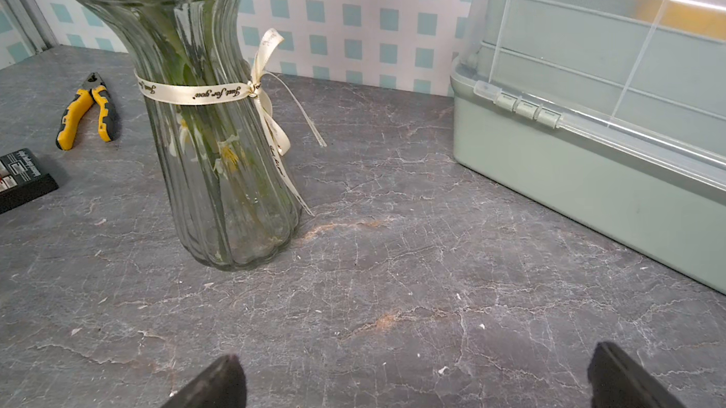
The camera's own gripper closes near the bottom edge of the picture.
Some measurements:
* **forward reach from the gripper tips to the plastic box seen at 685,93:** 0.199 m
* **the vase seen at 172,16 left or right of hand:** Left
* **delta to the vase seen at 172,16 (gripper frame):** 0.136 m to the left / 0.079 m up / 0.151 m forward
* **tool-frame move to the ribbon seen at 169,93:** 0.159 m to the left / 0.036 m up / 0.162 m forward
